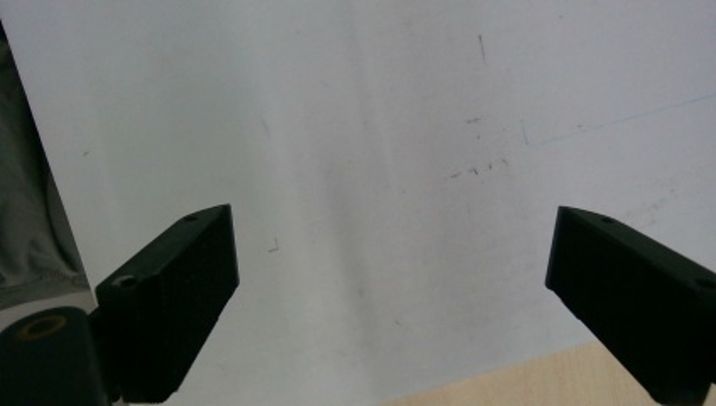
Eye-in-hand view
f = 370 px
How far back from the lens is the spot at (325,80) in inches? 7.7 inches, roughly.
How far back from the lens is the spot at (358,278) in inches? 8.0 inches, roughly.
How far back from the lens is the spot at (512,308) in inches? 8.3 inches, roughly.
